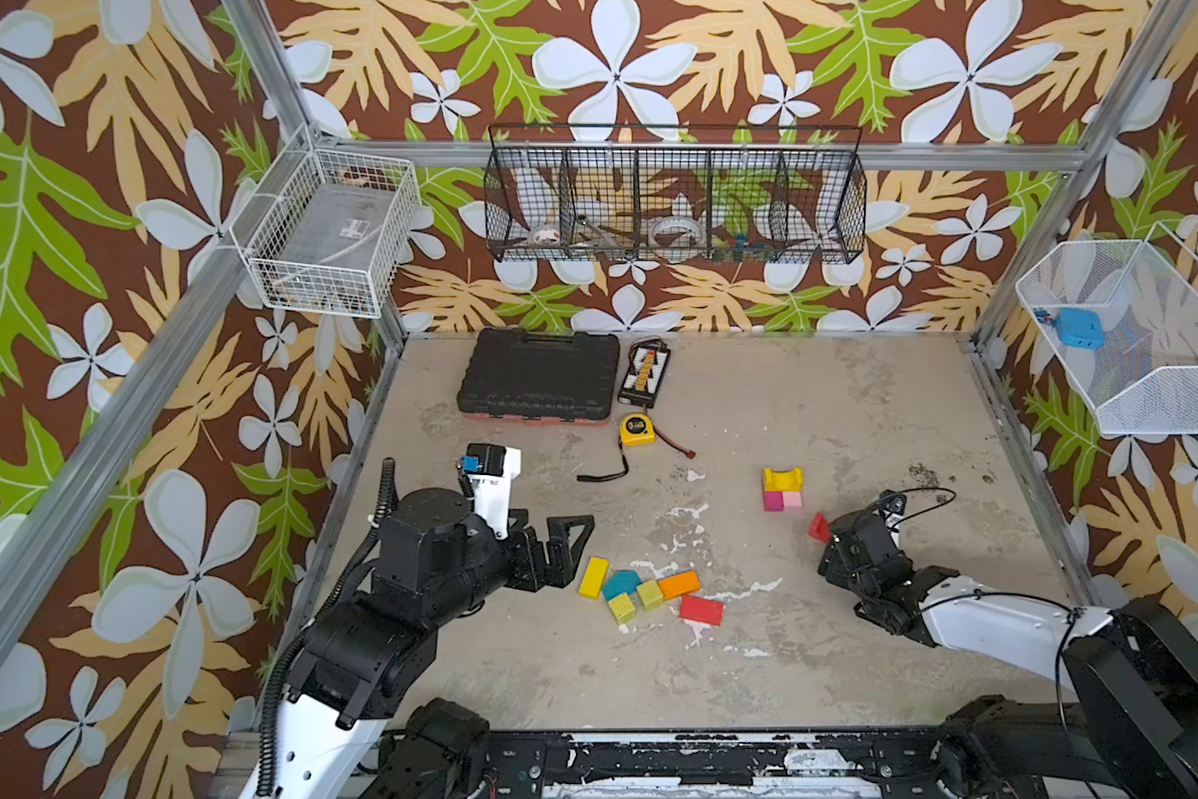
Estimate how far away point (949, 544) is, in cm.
95.2
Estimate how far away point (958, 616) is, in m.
0.596
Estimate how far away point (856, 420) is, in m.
1.109
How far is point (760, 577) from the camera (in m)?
0.919
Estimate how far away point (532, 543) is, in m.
0.585
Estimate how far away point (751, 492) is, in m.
1.008
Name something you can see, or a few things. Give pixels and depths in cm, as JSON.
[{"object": "orange block", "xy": [687, 582], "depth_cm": 90.6}, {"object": "red flat block", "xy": [691, 609], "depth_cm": 88.8}, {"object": "teal block", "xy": [621, 581], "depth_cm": 88.2}, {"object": "black tool case", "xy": [534, 384], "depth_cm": 110.1}, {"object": "yellow tape measure", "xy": [639, 430], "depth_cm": 105.5}, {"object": "yellow rectangular block", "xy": [596, 575], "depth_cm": 90.6}]
